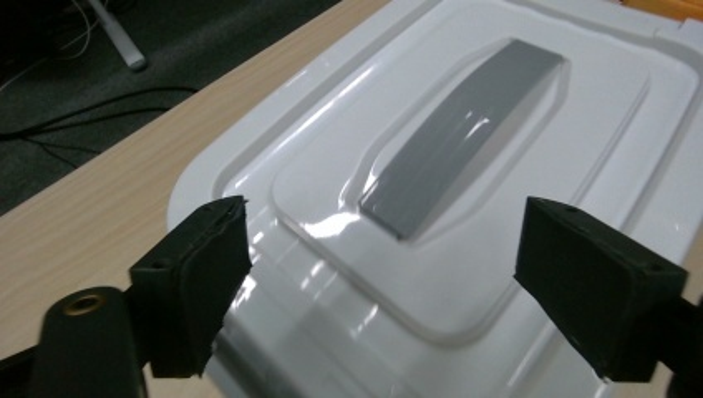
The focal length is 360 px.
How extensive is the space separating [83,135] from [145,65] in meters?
0.372

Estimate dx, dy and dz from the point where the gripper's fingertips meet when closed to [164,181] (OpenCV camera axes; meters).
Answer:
(-0.179, -0.024, 0.211)

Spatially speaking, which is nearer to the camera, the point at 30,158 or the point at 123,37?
the point at 30,158

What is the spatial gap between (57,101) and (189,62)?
521 millimetres

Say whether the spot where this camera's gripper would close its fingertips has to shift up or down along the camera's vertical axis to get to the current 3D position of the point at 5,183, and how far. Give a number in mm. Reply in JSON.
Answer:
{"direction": "up", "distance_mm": 61}

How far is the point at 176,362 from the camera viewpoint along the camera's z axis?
70 mm

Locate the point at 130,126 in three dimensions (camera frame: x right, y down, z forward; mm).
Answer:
(-789, -258, 1273)

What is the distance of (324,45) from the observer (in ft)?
1.326

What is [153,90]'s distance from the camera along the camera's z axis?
1.362 metres

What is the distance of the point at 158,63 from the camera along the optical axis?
4.745 feet

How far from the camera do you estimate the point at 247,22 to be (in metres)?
1.539

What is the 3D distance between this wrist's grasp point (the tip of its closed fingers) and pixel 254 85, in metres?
0.316

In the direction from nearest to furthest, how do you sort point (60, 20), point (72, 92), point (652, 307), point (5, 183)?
point (652, 307) < point (5, 183) < point (72, 92) < point (60, 20)

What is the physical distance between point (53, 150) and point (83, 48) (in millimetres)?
572

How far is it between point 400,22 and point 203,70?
1317mm

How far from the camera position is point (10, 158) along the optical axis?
49.08 inches

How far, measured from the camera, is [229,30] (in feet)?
4.981

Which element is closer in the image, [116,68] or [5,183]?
[5,183]

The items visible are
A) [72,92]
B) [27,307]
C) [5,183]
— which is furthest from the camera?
[72,92]

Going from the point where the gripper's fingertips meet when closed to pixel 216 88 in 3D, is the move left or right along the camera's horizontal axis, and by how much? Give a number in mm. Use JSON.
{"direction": "left", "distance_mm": 154}

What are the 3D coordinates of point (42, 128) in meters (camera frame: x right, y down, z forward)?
(-1.135, -0.260, 1.309)

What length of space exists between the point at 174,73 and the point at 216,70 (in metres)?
0.170

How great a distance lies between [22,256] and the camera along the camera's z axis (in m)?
0.299

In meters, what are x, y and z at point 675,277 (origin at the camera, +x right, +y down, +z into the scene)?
(0.058, 0.014, 0.064)

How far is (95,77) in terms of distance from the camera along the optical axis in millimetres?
1435

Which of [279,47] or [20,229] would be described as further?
[279,47]

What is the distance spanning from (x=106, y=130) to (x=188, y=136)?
118.6cm
